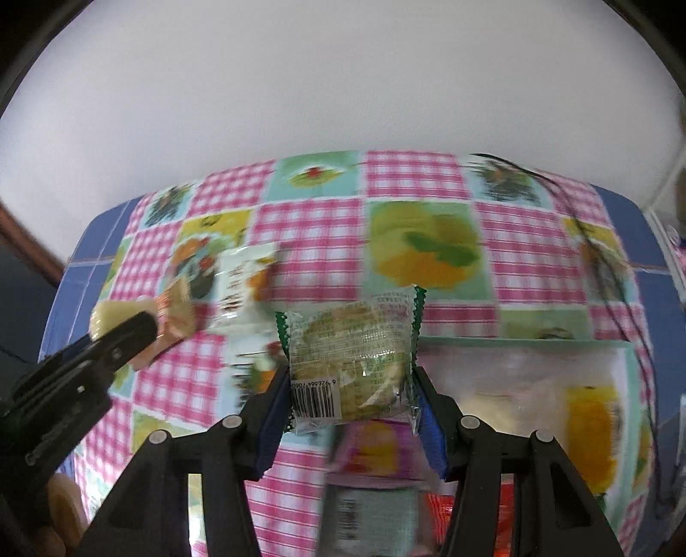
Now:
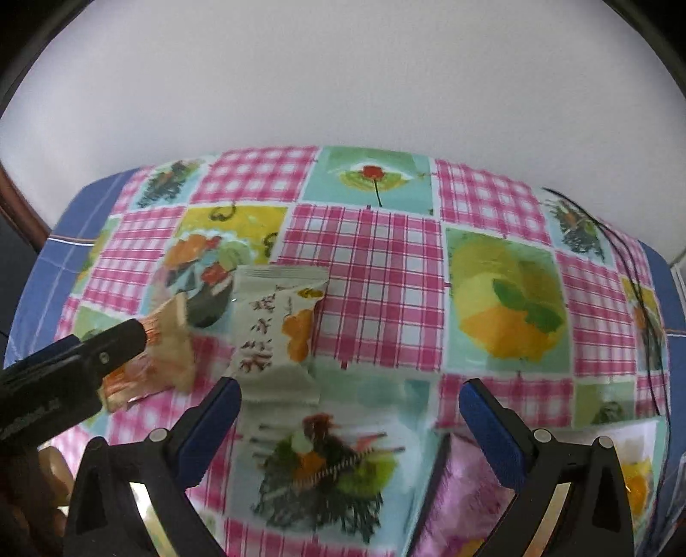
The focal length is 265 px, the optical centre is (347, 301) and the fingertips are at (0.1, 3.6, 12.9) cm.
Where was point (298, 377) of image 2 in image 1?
[257, 313]
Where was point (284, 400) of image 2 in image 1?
[250, 332]
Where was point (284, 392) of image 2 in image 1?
[250, 326]
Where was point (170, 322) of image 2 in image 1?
[177, 294]
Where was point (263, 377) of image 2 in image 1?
[236, 316]
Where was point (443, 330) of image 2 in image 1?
[362, 273]
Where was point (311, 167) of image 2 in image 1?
[270, 176]
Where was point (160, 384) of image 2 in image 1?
[171, 339]
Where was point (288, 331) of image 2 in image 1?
[251, 285]
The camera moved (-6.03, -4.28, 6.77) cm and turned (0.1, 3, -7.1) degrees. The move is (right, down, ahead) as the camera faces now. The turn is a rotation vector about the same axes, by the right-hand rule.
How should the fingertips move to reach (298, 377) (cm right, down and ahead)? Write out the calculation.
In image 1: (257, 313)
Lens distortion: small
Corrected for the turn = (257, 313) rotated by (-0.1, -3, 7.1) degrees = (240, 301)
Disparity in y = 301 − 377 = -76 px
Pixels from centre = 301 − 301 = 0 px
Depth = (focal length × move down − pixels from centre × move ahead) / disparity = (265 × (-4.28) − 0 × 6.77) / (-76) = (-1134.2 − 0) / (-76) = -1134.2 / (-76) = 14.9 cm
Right of the camera ≈ -2.9 cm
Down from the camera ≈ 4.5 cm
Offset = (right, down, depth) − fingertips = (-2.9, 4.5, 14.9) − (0.1, 3.6, 12.9) = (-3.0, 0.9, 2.0) cm
Is that point where the fingertips would close? no
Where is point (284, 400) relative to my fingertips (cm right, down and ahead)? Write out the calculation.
In image 1: (250, 332)
Lens distortion: too large to triangulate
Estimated depth ≈ 14.6 cm
Right of the camera ≈ -3.7 cm
Down from the camera ≈ 5.8 cm
Offset = (right, down, depth) − fingertips = (-3.7, 5.8, 14.6) − (0.1, 3.6, 12.9) = (-3.8, 2.2, 1.7) cm
Is that point where the fingertips would close? no
